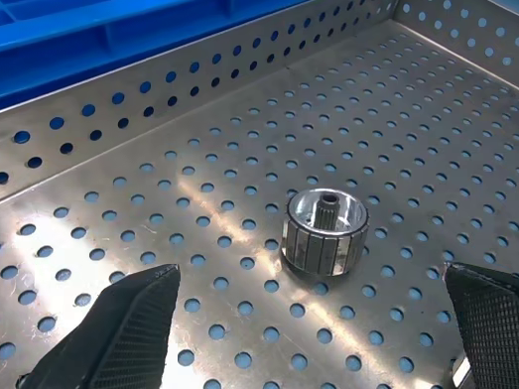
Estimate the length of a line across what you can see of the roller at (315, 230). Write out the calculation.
Physical size ≈ 3.7 cm
Edges: (284, 225), (364, 239)
Size in pixels = √((364 - 284)² + (239 - 225)²) = 81 px
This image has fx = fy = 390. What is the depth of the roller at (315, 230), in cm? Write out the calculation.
Depth = focal length × physical size / size in pixels = 390 × 3.7 / 81 = 17.8 cm
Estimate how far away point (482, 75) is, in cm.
33.3
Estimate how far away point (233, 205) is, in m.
0.214
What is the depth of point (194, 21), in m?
0.242
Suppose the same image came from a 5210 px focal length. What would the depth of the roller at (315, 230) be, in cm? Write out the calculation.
Depth = focal length × physical size / size in pixels = 5210 × 3.7 / 81 = 238.0 cm
